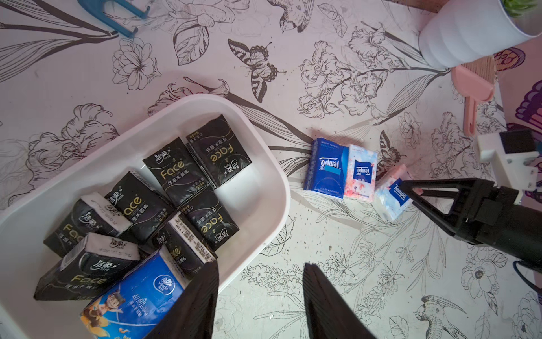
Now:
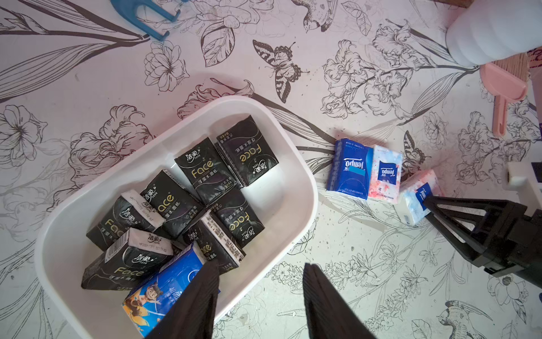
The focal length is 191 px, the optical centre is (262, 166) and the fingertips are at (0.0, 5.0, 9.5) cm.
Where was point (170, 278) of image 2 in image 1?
[134, 285]
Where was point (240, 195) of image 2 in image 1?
[213, 196]
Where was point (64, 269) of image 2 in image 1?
[15, 280]
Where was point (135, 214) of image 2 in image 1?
[97, 218]
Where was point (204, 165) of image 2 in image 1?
[175, 166]
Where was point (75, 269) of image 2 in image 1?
[29, 279]
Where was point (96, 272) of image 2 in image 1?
[50, 281]
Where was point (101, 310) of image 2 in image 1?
[55, 322]
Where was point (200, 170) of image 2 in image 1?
[170, 171]
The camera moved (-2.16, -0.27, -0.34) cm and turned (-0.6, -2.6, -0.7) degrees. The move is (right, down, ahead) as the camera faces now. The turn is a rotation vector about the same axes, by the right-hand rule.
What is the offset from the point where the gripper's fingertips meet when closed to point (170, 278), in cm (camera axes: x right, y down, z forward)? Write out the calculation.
Match in image 1: (134, 285)
Lens distortion: small
With the camera's turn undone = (134, 285) rotated by (0.6, 2.6, 0.7) degrees = (146, 277)
Shift in x = 146 − 170 = -24 px
Pixels from centre = 146 − 262 = -116 px
Depth = (focal length × move right − pixels from centre × move ahead) / shift = (191 × (-2.16) − (-116) × (-0.34)) / (-24) = (-412.56 − 39.44) / (-24) = -452 / (-24) = 18.8 cm
Right of the camera ≈ -9.0 cm
Down from the camera ≈ 10.4 cm
From the fingertips = (right, down, depth) − fingertips = (-9.0, 10.4, 18.8) − (0.0, 5.0, 9.5) = (-9.0, 5.4, 9.3) cm
Between the fingers? no
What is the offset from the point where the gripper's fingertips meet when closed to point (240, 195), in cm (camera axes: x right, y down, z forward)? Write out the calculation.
Match in image 1: (213, 196)
Lens distortion: small
With the camera's turn undone = (213, 196) rotated by (0.6, 2.6, 0.7) degrees = (222, 193)
Shift in x = 222 − 240 = -18 px
Pixels from centre = 222 − 262 = -40 px
Depth = (focal length × move right − pixels from centre × move ahead) / shift = (191 × (-2.16) − (-40) × (-0.34)) / (-18) = (-412.56 − 13.6) / (-18) = -426.16 / (-18) = 23.7 cm
Right of the camera ≈ -2.7 cm
Down from the camera ≈ 3.4 cm
From the fingertips = (right, down, depth) − fingertips = (-2.7, 3.4, 23.7) − (0.0, 5.0, 9.5) = (-2.7, -1.6, 14.2) cm
Between the fingers? no
